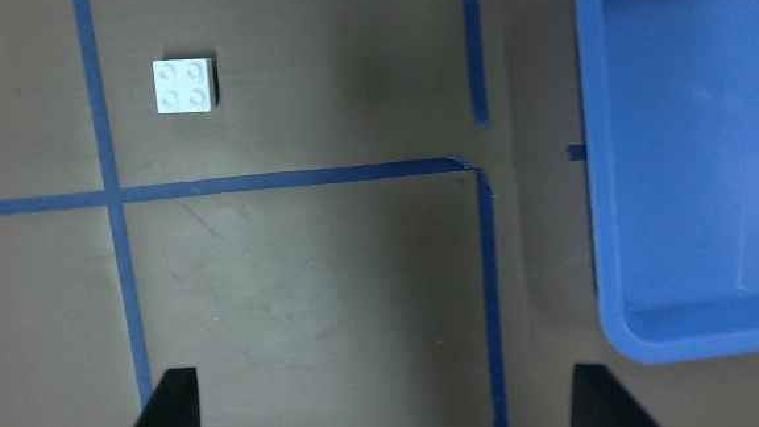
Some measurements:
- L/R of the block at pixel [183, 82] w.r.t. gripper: left
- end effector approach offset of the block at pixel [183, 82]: 8.3 inches
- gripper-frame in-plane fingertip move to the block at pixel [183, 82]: 4.2 inches left, 3.1 inches up
